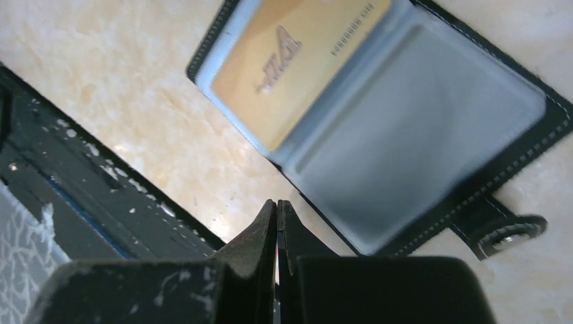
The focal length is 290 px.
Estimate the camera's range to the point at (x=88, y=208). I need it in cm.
About 25.2 centimetres from the camera.
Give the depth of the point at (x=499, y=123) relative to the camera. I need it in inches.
Somewhere near 4.3 inches.
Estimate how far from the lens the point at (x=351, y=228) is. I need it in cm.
Roughly 14.4 centimetres.
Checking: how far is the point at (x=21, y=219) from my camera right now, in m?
Looks like 0.305 metres.
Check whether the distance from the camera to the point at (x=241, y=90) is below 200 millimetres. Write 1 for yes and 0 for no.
1
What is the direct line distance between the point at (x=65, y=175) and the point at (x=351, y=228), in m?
Looks like 0.263 metres.
